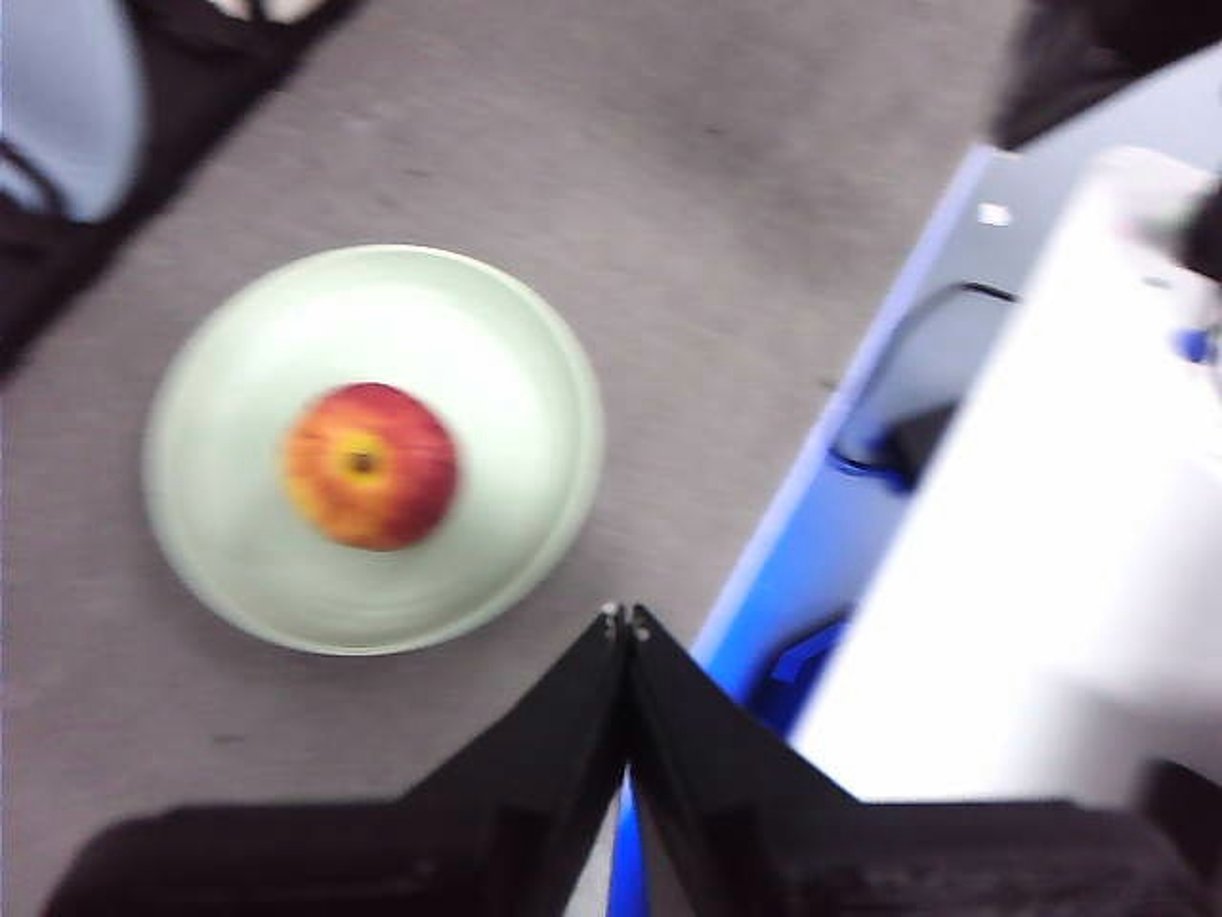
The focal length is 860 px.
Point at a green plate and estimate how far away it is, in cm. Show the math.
Pixel: (506, 383)
Endpoints: (373, 245), (373, 654)
Span in pixels = 654 - 245 = 409 px
True span ≈ 19.4 cm
Distance = focal length * true span / span in pixels = 860 * 19.4 / 409 = 40.8 cm
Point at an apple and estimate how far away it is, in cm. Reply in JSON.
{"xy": [373, 465], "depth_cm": 35.0}
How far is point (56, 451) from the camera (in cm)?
42.4
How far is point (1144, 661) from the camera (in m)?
0.37
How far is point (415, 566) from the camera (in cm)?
39.4
